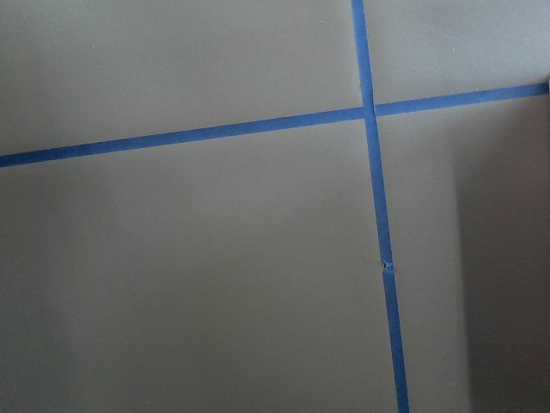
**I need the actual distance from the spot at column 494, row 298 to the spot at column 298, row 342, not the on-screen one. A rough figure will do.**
That's roughly 17 cm.

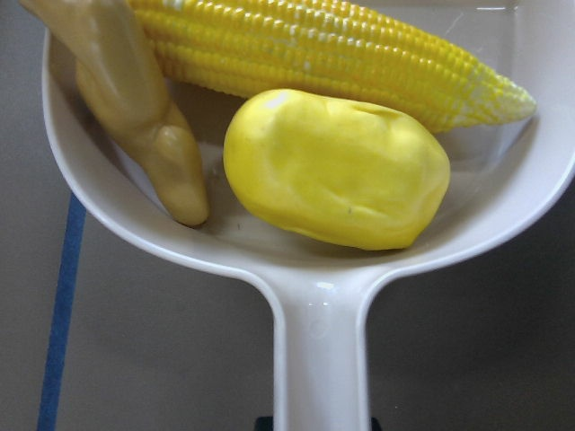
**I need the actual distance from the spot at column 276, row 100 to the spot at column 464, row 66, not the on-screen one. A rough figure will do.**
That's roughly 8 cm.

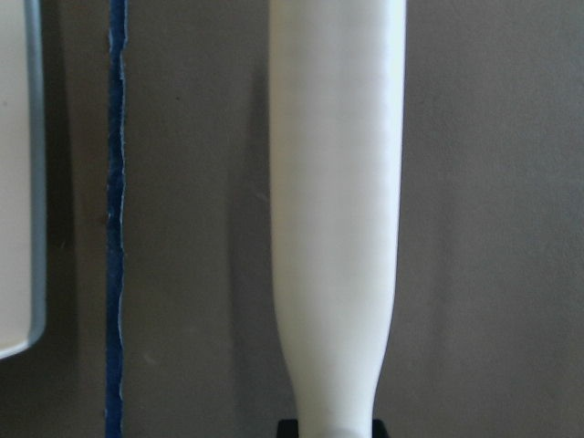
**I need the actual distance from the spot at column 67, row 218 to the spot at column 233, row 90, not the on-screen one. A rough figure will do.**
That's roughly 11 cm.

